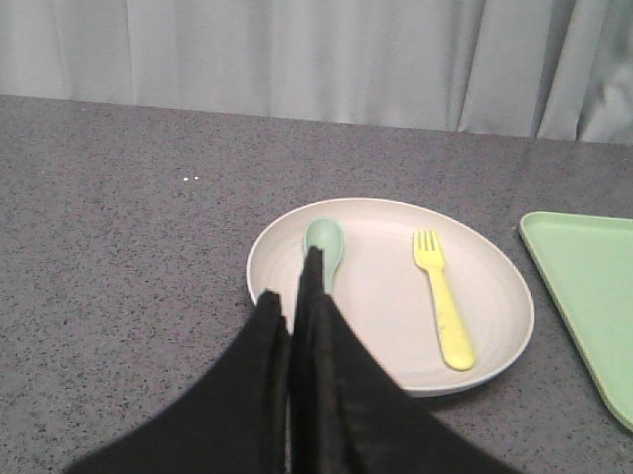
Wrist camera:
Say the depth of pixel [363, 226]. 0.540 metres
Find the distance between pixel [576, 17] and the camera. 0.681 metres
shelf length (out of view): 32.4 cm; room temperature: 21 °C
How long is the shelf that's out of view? 32.4 cm
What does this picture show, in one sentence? It shows a robot gripper in front of a pale plate with two utensils on it, on a dark speckled surface beside a green tray-like object.
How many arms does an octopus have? An octopus has eight arms.
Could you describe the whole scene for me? A pale round plate holding two utensils sits on a dark, speckled surface. Part of a green tray-like object is visible at the right edge, and a light grey panelled backdrop runs along the top. The dark gripper reaches in from the bottom of the view.
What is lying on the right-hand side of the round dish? A yellow fork.
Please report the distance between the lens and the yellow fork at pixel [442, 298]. 0.465 metres
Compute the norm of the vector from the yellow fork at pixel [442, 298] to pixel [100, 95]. 0.536 metres
